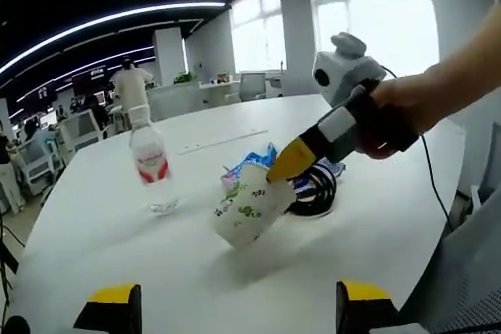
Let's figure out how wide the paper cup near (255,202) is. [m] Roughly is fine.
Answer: 0.05 m.
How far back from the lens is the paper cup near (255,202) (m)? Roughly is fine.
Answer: 0.20 m.
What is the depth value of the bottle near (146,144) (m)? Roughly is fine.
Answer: 0.27 m.
